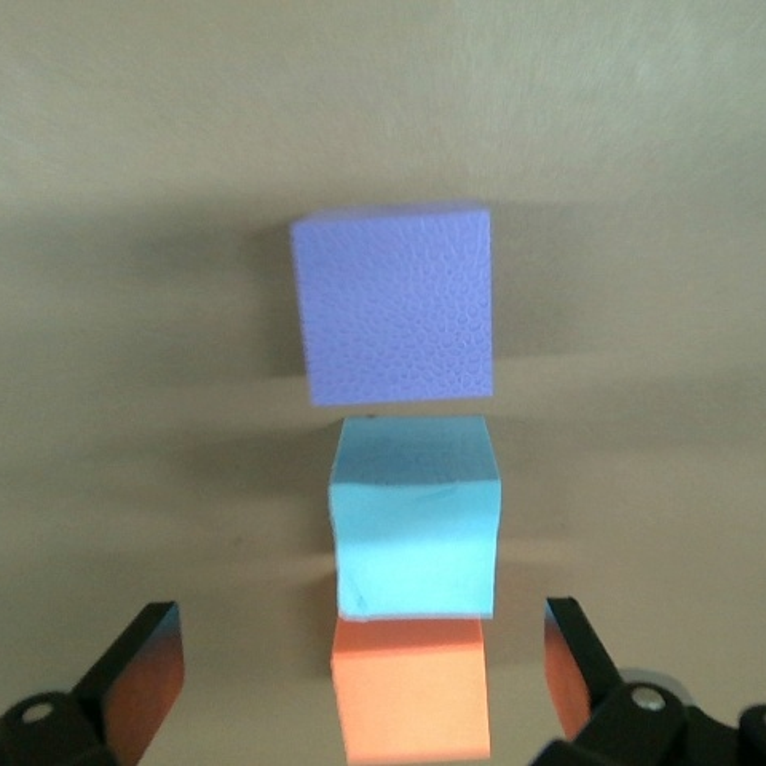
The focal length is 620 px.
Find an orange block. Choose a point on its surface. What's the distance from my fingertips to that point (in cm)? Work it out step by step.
Where the fingertips would meet: at (363, 610), depth ≈ 16.4 cm
Orange block: at (410, 691), depth ≈ 25.0 cm
Ahead = object depth - fingertip depth = 25.0 - 16.4 = 8.6 cm
Right of the fingertips ≈ 1.3 cm
Down from the fingertips ≈ 6.5 cm
Distance = sqrt(ahead^2 + right^2 + down^2) = sqrt(8.6^2 + 1.3^2 + 6.5^2) = 10.9 cm
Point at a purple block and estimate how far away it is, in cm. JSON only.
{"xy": [394, 305], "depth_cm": 18.7}
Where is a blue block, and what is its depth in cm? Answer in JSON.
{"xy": [417, 535], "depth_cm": 21.9}
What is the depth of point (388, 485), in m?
0.22
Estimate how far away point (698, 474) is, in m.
0.28
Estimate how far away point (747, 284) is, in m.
0.24
